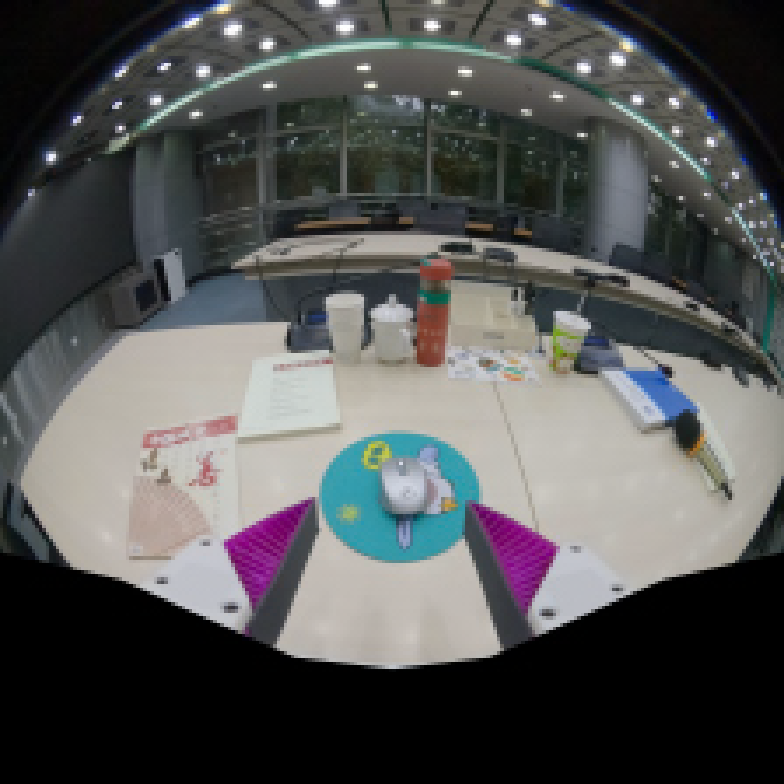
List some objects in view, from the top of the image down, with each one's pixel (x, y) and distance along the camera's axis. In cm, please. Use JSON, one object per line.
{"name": "red bottle", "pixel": [435, 274], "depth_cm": 54.8}
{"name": "white paper cup", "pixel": [344, 309], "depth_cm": 58.1}
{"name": "white lidded mug", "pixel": [344, 313], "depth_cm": 58.7}
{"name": "white lidded mug", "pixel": [390, 323], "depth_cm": 59.8}
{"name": "green and white cup", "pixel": [568, 330], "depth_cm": 57.2}
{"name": "white paper cup", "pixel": [344, 337], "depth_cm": 62.5}
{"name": "sticker sheet", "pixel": [463, 362], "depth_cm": 67.6}
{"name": "white paper document", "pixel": [285, 393], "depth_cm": 56.2}
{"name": "red and white booklet", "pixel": [187, 477], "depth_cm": 39.3}
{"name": "silver computer mouse", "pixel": [404, 484], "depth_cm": 37.3}
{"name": "round teal mouse pad", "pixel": [348, 495], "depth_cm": 39.8}

